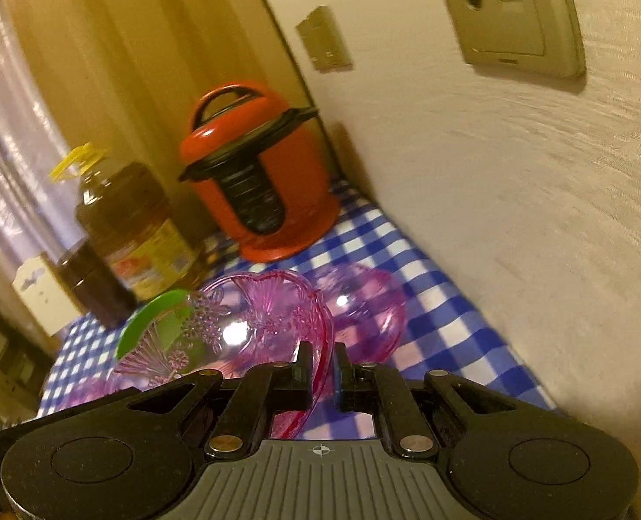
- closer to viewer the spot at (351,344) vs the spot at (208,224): The spot at (351,344)
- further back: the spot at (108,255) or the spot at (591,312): The spot at (108,255)
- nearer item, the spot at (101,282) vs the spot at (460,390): The spot at (460,390)
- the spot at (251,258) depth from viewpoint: 562 mm
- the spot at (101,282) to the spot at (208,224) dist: 274 mm
